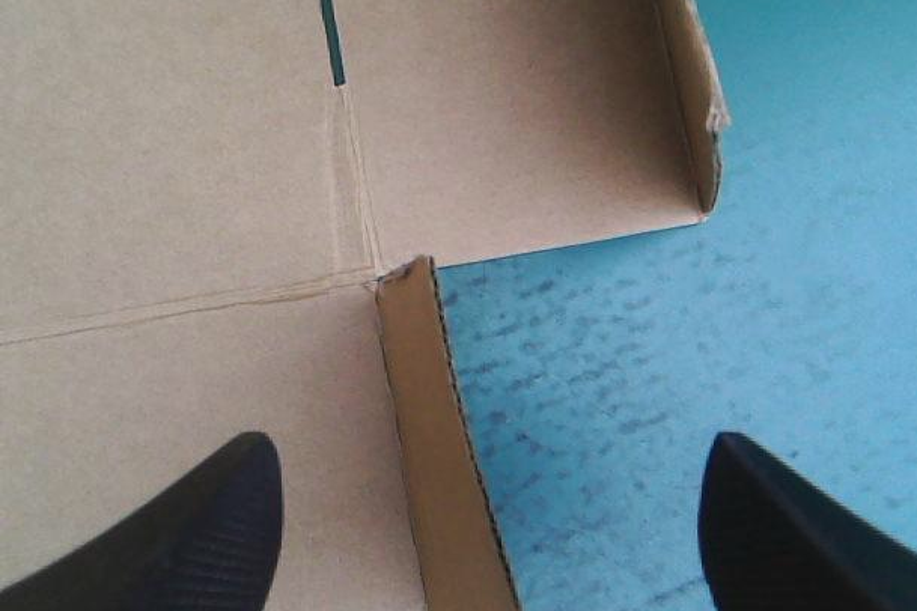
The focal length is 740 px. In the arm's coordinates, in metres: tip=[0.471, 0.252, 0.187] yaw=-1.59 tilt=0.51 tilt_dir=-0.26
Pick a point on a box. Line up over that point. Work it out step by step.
Box: pixel (213, 203)
Going straight down, the gripper lands at: (439, 443)
Error right in the picture ≈ -0.068 m
Error up in the picture ≈ 0.069 m
Picture right, in the arm's axes = (cos(yaw), sin(yaw)) = (cos(-1.59), sin(-1.59)) = (-0.019, -1.000)
Picture up, in the arm's axes = (-sin(yaw), cos(yaw)) = (1.000, -0.019)
Move = error right × picture right + error up × picture up = -0.068 × (-0.019, -1.000) + 0.069 × (1.000, -0.019) = (0.070, 0.067) m
Goal = tip + move = (0.471, 0.252) + (0.070, 0.067) = (0.541, 0.319) m
Length of the move = √(0.070² + 0.067²) = 0.097 m
Lined up to begin with (within 0.02 m)? 0.097 ≥ 0.02, so no
